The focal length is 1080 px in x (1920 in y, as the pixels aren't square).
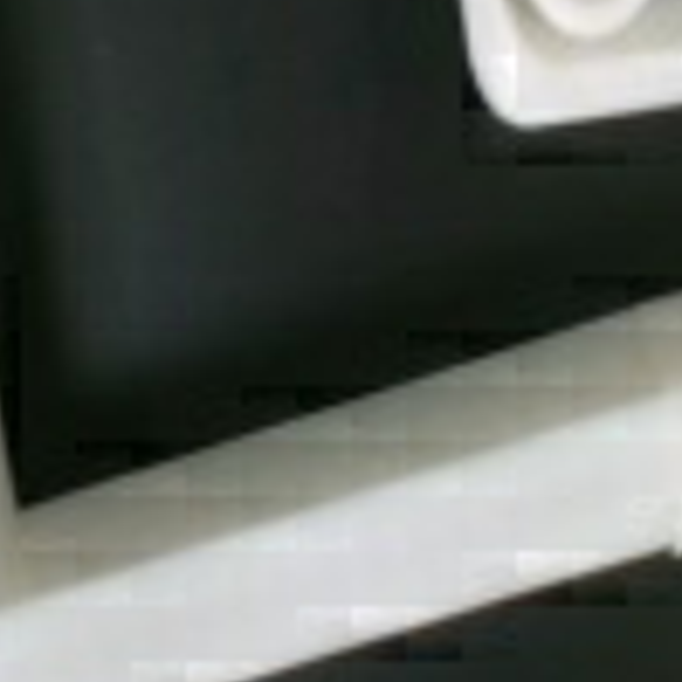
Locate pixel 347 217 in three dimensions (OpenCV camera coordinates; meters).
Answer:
(0.002, -0.016, 0.251)

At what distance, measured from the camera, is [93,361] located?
10.33 inches

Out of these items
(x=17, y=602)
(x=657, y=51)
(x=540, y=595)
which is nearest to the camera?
(x=657, y=51)

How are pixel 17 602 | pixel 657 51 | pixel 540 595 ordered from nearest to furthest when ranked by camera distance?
pixel 657 51 → pixel 17 602 → pixel 540 595

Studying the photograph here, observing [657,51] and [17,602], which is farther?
[17,602]

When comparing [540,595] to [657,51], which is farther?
[540,595]

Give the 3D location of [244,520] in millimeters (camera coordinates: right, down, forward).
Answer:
(-22, 23, 247)

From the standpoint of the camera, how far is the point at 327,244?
0.829 feet

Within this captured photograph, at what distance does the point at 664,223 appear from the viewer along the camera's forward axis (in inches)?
9.74

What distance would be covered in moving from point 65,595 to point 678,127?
0.149 metres

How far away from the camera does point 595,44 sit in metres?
0.217

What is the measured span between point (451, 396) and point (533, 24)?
61mm

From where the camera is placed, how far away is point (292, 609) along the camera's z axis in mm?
244

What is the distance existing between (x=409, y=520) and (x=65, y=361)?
86 mm

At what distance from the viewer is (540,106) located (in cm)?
21.6

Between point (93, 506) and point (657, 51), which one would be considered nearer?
point (657, 51)

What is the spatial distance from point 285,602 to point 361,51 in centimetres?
7.1

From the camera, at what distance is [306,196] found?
251mm

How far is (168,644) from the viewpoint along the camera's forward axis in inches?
9.63

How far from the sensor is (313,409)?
0.261 metres

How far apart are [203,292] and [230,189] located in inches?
0.63

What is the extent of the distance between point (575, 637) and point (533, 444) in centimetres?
4.9

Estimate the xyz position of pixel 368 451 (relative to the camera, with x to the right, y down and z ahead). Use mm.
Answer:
(6, 14, 250)
